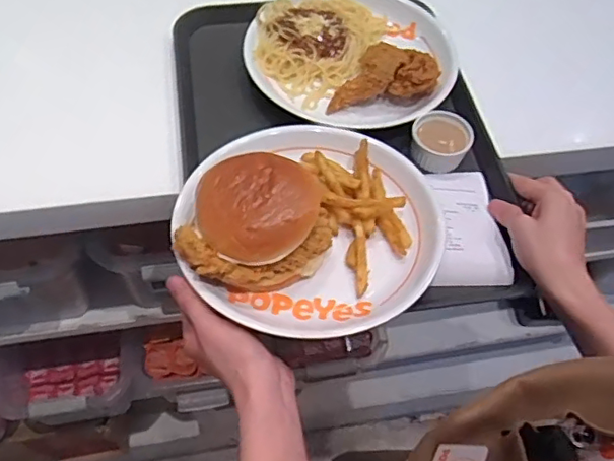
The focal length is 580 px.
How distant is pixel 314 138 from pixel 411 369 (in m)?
0.86

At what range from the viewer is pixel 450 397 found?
1.35 m

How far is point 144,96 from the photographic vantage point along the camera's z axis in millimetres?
1511

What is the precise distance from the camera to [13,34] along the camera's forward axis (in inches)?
49.22

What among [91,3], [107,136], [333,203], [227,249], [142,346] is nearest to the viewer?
[227,249]

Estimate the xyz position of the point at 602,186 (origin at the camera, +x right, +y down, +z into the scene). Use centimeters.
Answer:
(43.8, -6.5, 86.1)

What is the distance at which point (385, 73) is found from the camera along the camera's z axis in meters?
0.59

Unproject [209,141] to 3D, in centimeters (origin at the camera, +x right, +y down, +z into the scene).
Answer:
(-10.9, -9.9, 64.8)

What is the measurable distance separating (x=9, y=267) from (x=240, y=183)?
1.257 ft

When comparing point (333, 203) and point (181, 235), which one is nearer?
point (181, 235)

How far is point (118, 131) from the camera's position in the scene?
1547mm

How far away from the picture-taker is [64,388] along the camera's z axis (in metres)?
0.96

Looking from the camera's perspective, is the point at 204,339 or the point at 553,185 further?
the point at 553,185

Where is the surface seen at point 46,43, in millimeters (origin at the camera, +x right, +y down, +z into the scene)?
(-588, -422, 1311)

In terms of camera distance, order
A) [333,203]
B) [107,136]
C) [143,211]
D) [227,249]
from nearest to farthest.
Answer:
1. [227,249]
2. [333,203]
3. [143,211]
4. [107,136]

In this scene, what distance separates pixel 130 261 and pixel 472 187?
0.39 metres

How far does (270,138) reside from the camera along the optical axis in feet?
1.80

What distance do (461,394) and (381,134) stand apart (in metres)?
0.97

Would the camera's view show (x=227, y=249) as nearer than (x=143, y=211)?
Yes

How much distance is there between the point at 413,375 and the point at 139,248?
31.90 inches

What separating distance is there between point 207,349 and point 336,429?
1.00 metres

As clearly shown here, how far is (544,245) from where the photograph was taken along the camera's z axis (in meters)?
0.48

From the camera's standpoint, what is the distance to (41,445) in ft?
3.44
